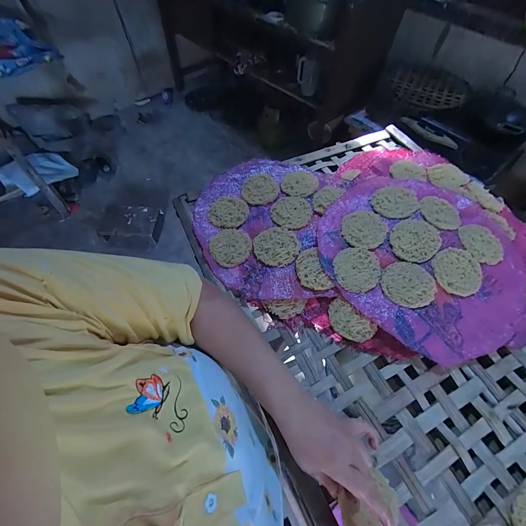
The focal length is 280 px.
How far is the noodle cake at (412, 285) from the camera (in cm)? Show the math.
Edges: (380, 285), (436, 285)
True size ≈ 9.1 cm
Size in pixels = 436 - 380 = 56 px
Distance = focal length × true size / size in pixels = 280 × 9.1 / 56 = 45.5 cm
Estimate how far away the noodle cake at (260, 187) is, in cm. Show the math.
Edges: (240, 190), (279, 190)
True size ≈ 8.0 cm
Size in pixels = 279 - 240 = 39 px
Distance = focal length × true size / size in pixels = 280 × 8.0 / 39 = 57.4 cm
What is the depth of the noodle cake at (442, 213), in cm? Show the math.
Edges: (420, 199), (459, 227)
True size ≈ 8.7 cm
Size in pixels = √((459 - 420)² + (227 - 199)²) = 48 px
Distance = focal length × true size / size in pixels = 280 × 8.7 / 48 = 50.8 cm
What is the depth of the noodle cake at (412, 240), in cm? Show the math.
Edges: (389, 240), (441, 240)
True size ≈ 9.1 cm
Size in pixels = 441 - 389 = 52 px
Distance = focal length × true size / size in pixels = 280 × 9.1 / 52 = 49.0 cm
